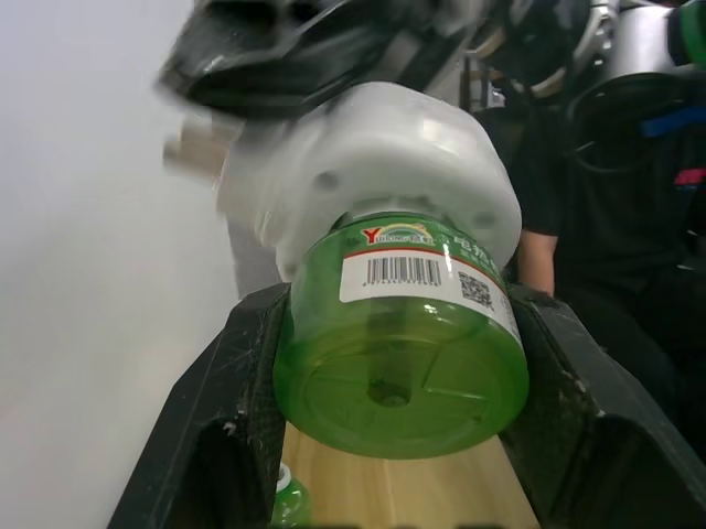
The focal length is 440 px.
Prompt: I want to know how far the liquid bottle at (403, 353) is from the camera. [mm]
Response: 64

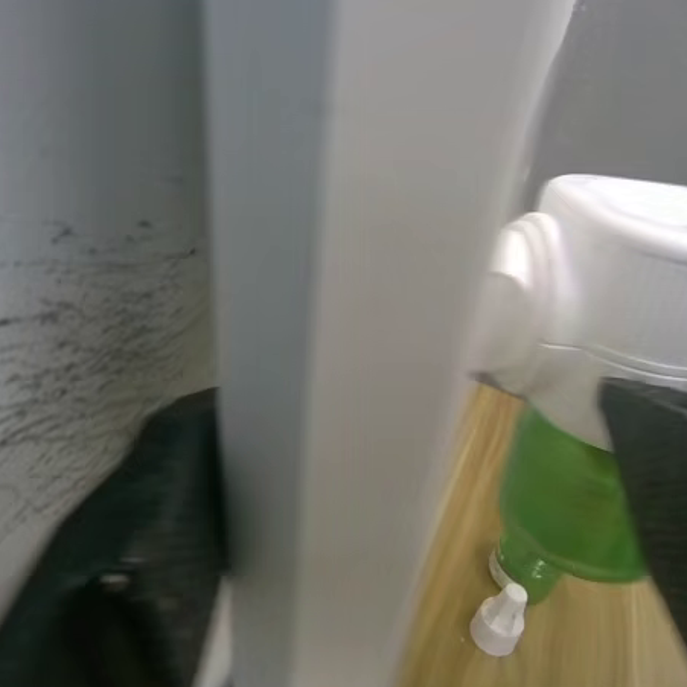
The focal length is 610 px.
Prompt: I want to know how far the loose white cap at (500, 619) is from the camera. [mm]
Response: 348

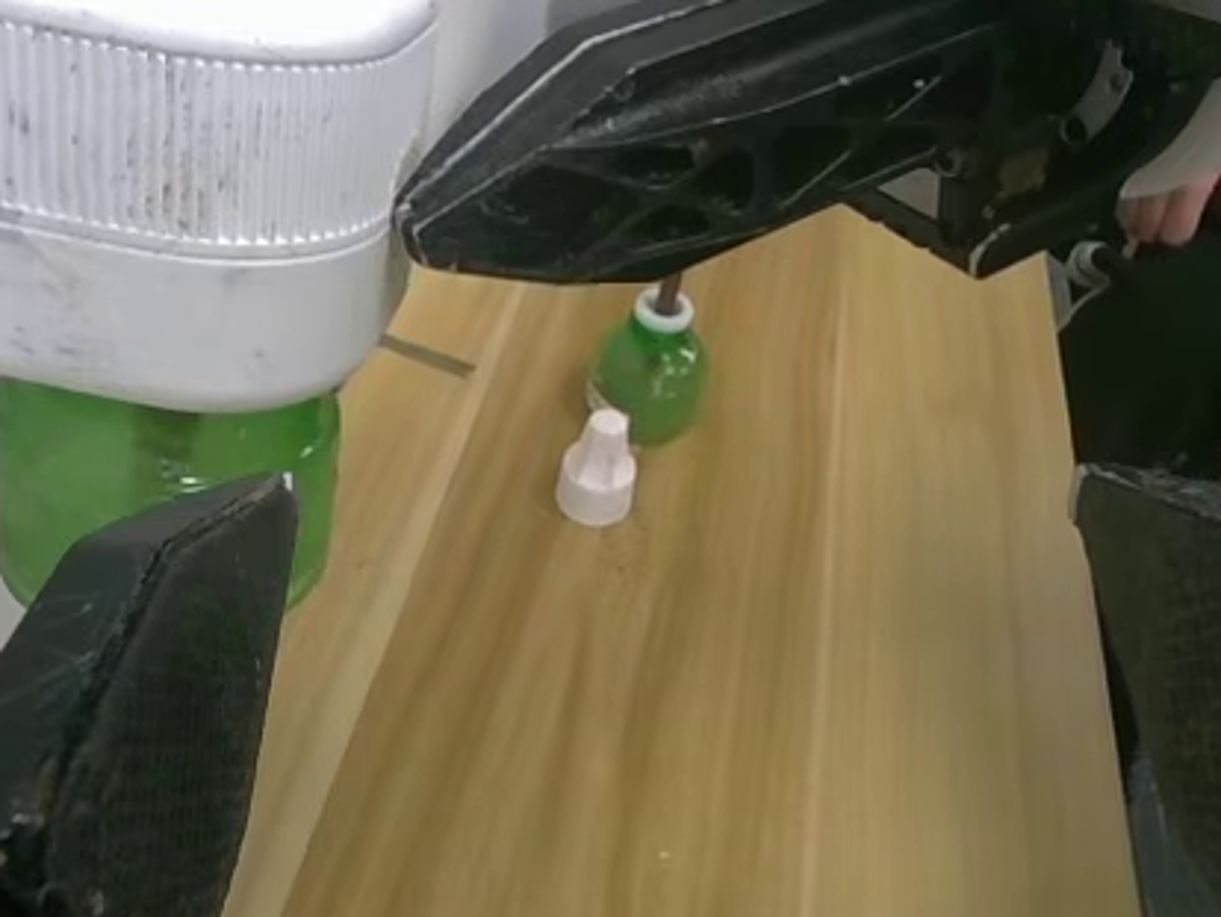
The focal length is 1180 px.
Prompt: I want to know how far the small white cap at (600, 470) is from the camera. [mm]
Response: 409

